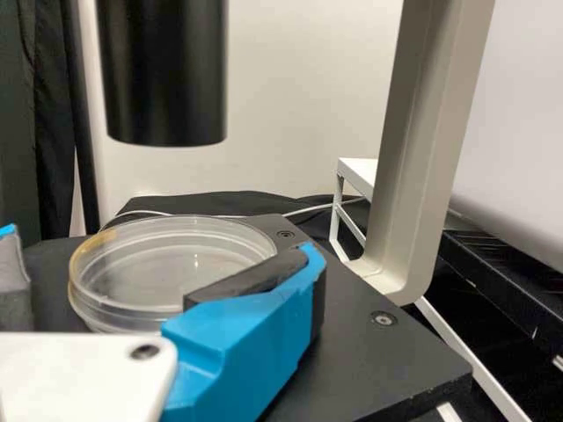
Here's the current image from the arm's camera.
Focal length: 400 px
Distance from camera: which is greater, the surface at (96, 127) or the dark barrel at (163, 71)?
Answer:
The surface at (96, 127).
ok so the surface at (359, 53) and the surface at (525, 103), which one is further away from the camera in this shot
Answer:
The surface at (359, 53).
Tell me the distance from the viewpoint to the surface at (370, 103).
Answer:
Approximately 93.1 centimetres.
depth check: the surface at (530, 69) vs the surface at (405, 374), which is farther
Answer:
The surface at (530, 69).
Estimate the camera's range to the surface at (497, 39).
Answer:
Approximately 29.5 centimetres.
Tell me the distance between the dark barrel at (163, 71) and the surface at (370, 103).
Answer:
Approximately 87.0 centimetres.
